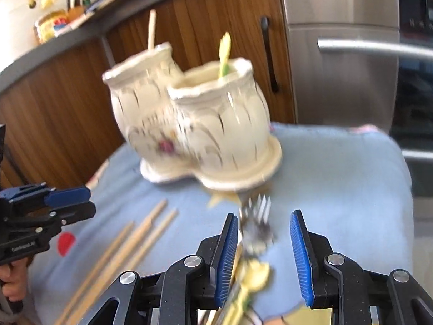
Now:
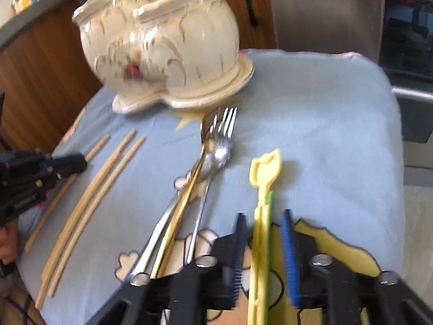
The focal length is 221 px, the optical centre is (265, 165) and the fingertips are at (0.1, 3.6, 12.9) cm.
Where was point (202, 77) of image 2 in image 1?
[236, 162]
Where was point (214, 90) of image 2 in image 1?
[247, 174]
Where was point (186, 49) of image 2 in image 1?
[224, 139]
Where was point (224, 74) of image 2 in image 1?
[256, 159]
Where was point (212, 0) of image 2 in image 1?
[247, 87]
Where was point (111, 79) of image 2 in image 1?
[143, 150]
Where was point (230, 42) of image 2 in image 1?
[263, 129]
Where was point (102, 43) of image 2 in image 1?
[136, 114]
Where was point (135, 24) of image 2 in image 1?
[170, 100]
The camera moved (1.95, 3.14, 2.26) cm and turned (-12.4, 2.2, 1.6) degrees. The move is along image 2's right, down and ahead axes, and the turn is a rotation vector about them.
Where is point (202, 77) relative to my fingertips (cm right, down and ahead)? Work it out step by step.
Same point in image 1: (236, 162)
Lens distortion: too large to triangulate
Estimated depth: about 17.2 cm
Right of the camera: about -5.4 cm
Down from the camera: about -7.5 cm
From the fingertips = (right, down, depth) - fingertips = (-5.4, -7.5, 17.2) - (0.1, 3.6, 12.9) = (-5.5, -11.1, 4.3) cm
Between the fingers? no
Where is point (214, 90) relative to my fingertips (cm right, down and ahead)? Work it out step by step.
Same point in image 1: (247, 174)
Lens distortion: too large to triangulate
Estimated depth: about 18.5 cm
Right of the camera: about -4.5 cm
Down from the camera: about -6.6 cm
From the fingertips = (right, down, depth) - fingertips = (-4.5, -6.6, 18.5) - (0.1, 3.6, 12.9) = (-4.6, -10.2, 5.6) cm
Between the fingers? no
